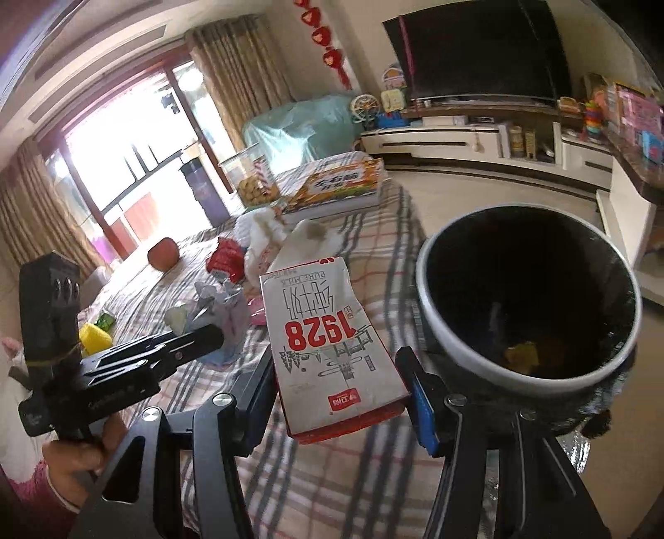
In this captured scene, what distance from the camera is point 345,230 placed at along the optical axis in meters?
0.325

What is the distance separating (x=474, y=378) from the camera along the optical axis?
12.5cm

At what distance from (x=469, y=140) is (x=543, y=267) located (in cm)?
148.8

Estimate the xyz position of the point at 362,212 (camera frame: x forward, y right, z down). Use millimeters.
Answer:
(350, 37, -103)

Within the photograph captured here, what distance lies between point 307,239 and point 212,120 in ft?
8.903

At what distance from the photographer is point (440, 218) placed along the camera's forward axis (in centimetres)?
115.3

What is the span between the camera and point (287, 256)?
0.855ft

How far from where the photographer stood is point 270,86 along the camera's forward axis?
6.755 feet

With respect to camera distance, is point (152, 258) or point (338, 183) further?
point (152, 258)

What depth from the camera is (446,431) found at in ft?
0.211

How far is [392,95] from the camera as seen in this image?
1524 millimetres

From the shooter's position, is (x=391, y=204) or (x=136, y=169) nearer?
(x=391, y=204)

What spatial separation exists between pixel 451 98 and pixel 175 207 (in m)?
3.446

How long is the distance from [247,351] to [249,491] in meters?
0.135

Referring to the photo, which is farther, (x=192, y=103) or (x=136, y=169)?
(x=136, y=169)

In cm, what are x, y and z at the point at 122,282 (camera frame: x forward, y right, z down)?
(69.3, -77.7, -1.0)

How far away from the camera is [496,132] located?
108.8cm

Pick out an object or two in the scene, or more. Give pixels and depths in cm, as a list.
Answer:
- apple [164, 254]: 53.1 cm
- paper ball [219, 314]: 16.2 cm
- black trash bin [527, 307]: 23.9 cm
